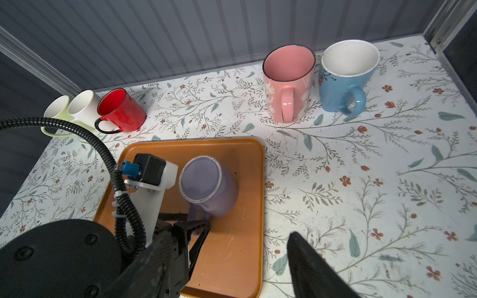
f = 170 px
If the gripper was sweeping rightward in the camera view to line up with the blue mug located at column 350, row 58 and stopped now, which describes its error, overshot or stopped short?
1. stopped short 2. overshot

1

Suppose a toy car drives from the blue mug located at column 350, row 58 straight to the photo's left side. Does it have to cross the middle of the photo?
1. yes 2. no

1

